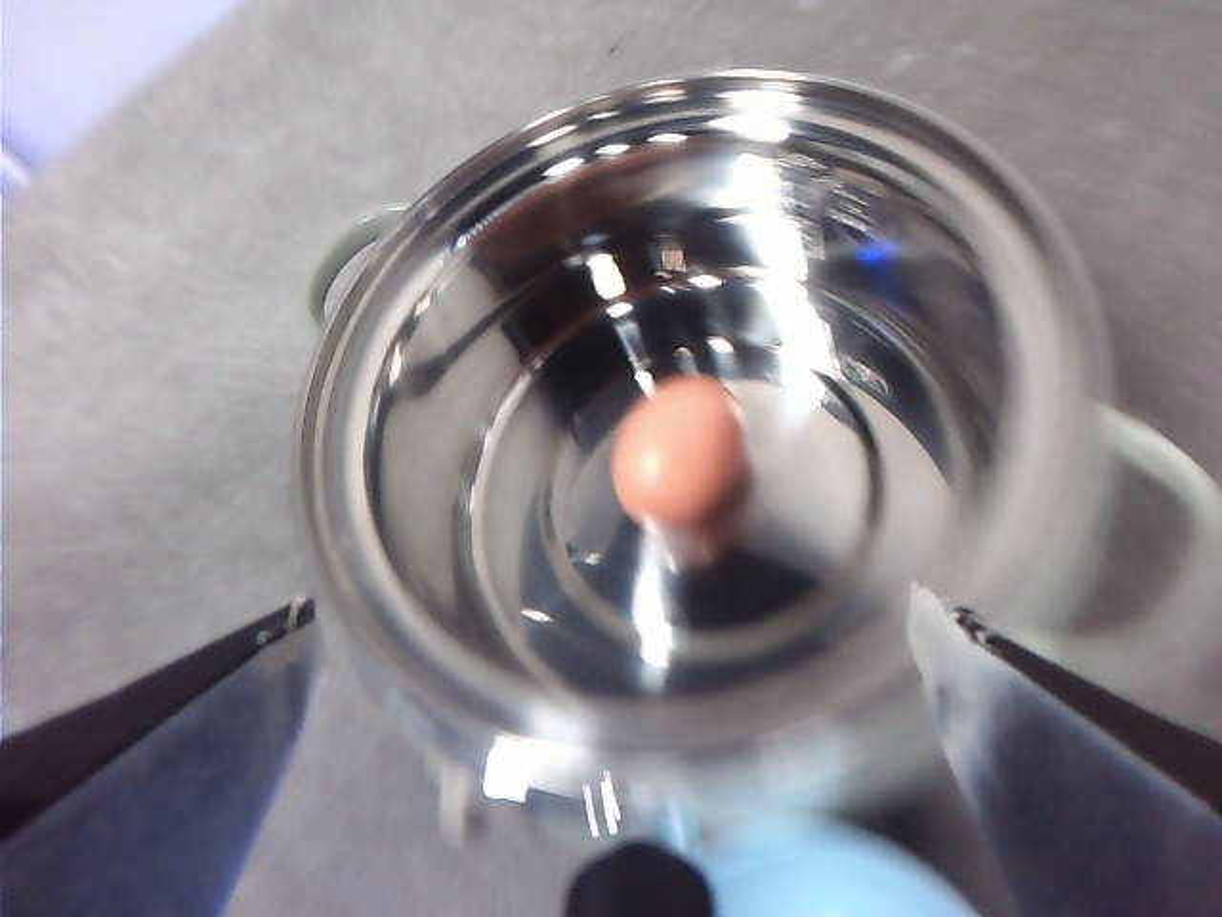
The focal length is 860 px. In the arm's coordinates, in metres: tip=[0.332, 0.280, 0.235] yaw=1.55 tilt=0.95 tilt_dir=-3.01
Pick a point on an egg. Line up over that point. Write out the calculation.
Egg: at (678, 455)
Where the gripper would land: (694, 746)
Gap right in the image: about -0.006 m
Gap up in the image: about 0.104 m
Image right, in the arm's axes = (cos(yaw), sin(yaw)) = (cos(1.55), sin(1.55)) = (0.021, 1.000)
Image up, in the arm's axes = (-sin(yaw), cos(yaw)) = (-1.000, 0.021)
Move = gap right * image right + gap up * image up = -0.006 * (0.021, 1.000) + 0.104 * (-1.000, 0.021) = (-0.104, -0.004) m
New position = tip + move = (0.332, 0.280) + (-0.104, -0.004) = (0.228, 0.276) m
Length of the move = sqrt((-0.104)^2 + (-0.004)^2) = 0.104 m
Lined up before the move (within 0.02 m)? 0.104 >= 0.02, so no
